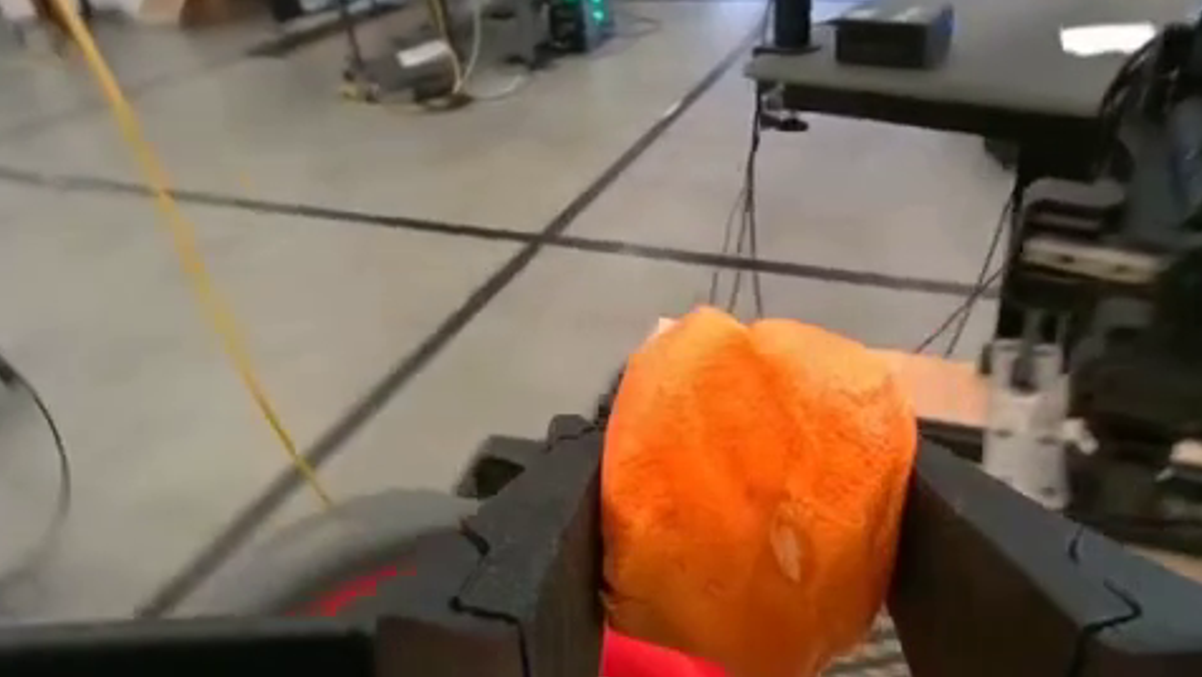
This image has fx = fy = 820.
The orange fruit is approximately 3.4cm in width.
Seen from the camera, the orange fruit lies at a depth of 8.9cm.
